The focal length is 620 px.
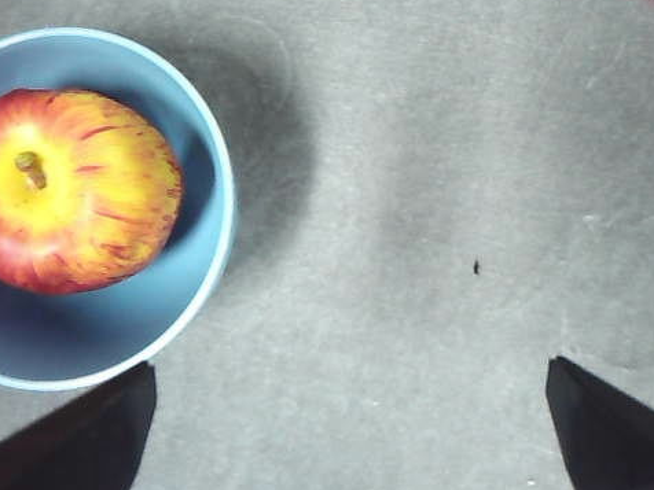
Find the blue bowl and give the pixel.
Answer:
(197, 301)

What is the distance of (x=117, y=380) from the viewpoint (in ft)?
0.371

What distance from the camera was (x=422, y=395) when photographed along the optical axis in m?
0.246

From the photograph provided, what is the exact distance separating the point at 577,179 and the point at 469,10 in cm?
8.3

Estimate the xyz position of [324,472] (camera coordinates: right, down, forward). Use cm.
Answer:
(-0.1, 9.0, 24.8)

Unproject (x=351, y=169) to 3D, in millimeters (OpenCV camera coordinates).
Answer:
(10, -31, 254)

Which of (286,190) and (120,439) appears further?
(286,190)

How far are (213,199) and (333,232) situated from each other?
1.95 inches

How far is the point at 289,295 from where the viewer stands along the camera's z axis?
25.4cm

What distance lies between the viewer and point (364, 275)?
25.1 centimetres

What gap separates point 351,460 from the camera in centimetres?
24.7

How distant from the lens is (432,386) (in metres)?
0.245

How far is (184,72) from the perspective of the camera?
0.264 metres

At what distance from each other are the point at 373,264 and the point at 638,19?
146 mm

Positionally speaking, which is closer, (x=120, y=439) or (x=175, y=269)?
(x=120, y=439)

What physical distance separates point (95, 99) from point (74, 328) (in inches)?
3.37

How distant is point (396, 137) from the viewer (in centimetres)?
25.3
